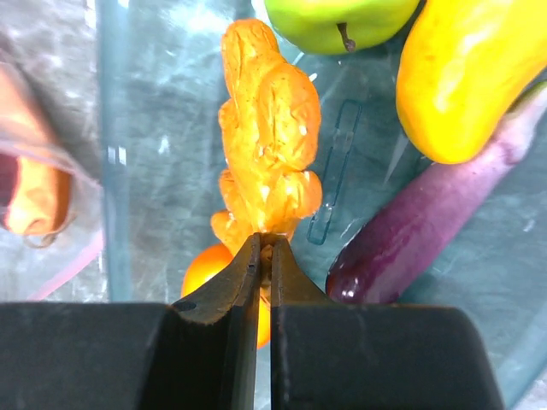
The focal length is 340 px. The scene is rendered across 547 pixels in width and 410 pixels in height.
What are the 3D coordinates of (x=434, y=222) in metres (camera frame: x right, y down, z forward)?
(0.087, 0.011, 0.189)

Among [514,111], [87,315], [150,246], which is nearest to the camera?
[87,315]

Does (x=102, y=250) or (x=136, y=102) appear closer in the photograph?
(x=136, y=102)

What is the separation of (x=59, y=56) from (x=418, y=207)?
0.30 metres

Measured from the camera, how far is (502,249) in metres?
0.22

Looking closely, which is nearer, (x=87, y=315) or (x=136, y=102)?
(x=87, y=315)

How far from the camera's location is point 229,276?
0.319 ft

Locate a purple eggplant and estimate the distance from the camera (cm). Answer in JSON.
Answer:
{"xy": [410, 240], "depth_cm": 19.4}

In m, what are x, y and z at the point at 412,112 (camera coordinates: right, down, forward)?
(0.068, -0.047, 0.172)

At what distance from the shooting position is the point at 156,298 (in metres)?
0.34

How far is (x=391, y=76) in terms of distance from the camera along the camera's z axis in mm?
207

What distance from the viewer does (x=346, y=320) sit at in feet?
0.11

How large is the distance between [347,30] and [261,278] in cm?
12.1

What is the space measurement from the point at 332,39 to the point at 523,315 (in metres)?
0.23

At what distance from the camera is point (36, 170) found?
0.870ft

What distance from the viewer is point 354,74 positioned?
0.21 m

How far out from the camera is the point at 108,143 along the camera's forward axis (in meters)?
0.29

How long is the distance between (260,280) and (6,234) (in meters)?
0.39
